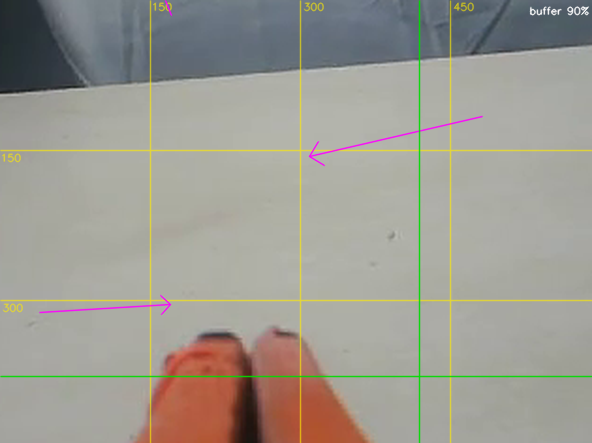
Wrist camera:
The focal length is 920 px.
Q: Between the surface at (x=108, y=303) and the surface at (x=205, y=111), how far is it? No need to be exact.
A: Approximately 22 cm
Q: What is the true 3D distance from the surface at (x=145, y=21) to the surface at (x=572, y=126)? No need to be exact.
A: Approximately 37 cm
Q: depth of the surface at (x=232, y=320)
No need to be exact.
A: Approximately 45 cm
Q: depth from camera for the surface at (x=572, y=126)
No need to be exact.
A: Approximately 59 cm
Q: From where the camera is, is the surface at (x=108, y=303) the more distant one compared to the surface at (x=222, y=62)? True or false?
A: False
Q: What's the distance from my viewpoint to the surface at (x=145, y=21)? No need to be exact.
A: Approximately 77 cm
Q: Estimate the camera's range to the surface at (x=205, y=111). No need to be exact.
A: Approximately 64 cm
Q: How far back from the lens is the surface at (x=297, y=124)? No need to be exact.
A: Approximately 62 cm
